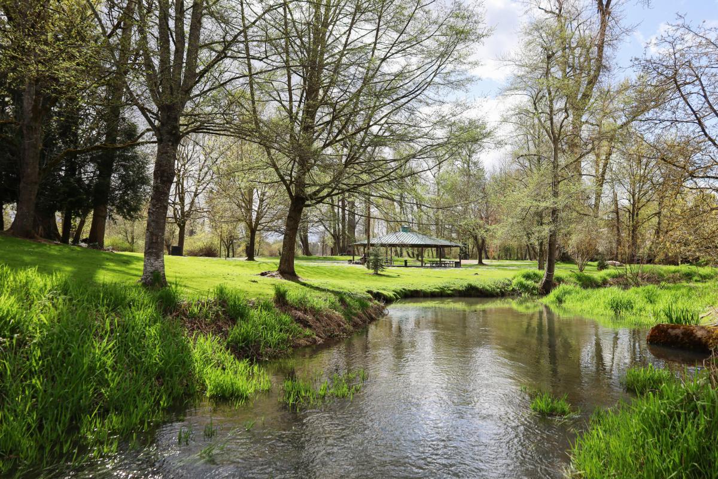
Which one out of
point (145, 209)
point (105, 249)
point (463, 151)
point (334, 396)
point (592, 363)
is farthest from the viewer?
point (145, 209)

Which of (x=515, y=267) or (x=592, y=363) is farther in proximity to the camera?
(x=515, y=267)

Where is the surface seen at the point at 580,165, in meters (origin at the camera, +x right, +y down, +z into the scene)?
(11.69, -3.90, 19.28)

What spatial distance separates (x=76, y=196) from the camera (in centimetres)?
1504

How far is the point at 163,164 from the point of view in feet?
28.1

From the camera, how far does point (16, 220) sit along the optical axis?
12.1 m

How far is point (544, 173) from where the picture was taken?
18.7 metres

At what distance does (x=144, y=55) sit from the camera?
7582 millimetres

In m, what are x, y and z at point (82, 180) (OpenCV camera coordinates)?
(-11.74, -2.50, 15.52)

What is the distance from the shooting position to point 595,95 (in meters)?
18.5

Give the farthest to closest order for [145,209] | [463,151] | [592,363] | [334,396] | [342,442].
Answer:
[145,209], [463,151], [592,363], [334,396], [342,442]

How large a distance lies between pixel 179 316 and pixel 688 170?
11.7 meters

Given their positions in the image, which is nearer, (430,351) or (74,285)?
(74,285)

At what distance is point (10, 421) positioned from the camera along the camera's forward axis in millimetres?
3537

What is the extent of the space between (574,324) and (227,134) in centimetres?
1191

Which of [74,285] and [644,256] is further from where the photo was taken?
[644,256]

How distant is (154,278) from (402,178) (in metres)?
7.31

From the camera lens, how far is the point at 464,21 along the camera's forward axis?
10.6m

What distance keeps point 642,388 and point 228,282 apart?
32.3ft

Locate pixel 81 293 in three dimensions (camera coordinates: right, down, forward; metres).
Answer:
(-4.55, 0.88, 6.01)

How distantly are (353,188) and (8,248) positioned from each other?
960cm

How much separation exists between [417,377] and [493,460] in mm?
2799

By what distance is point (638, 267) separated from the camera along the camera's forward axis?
19.8 m
